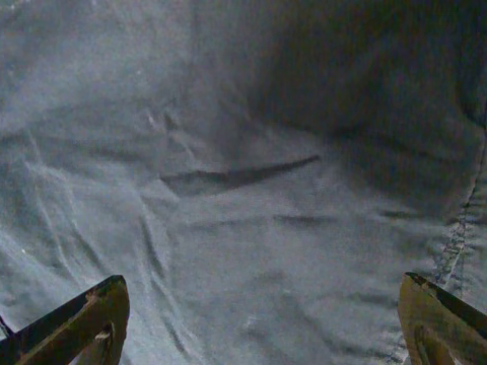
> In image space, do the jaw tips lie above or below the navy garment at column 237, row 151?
below
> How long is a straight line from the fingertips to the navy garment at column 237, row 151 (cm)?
7.5 centimeters
